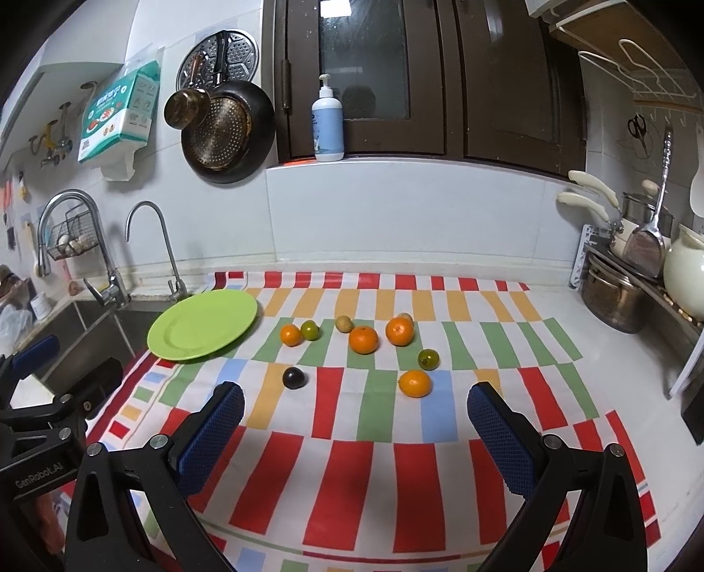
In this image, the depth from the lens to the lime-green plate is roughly forty-four centimetres.
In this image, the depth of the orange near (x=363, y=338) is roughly thirty-six centimetres.
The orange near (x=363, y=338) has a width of four centimetres.
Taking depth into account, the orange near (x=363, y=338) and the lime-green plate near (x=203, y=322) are thirty centimetres apart.
